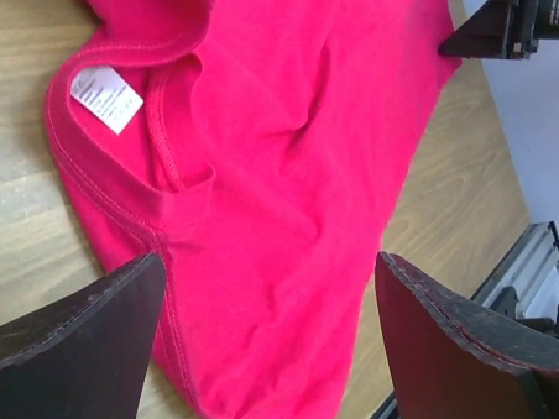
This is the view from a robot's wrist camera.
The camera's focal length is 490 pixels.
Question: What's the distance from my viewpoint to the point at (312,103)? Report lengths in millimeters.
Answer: 367 mm, roughly.

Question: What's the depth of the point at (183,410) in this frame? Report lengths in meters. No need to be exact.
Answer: Somewhere near 0.25 m.

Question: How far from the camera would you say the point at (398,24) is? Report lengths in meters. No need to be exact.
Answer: Looks like 0.49 m.

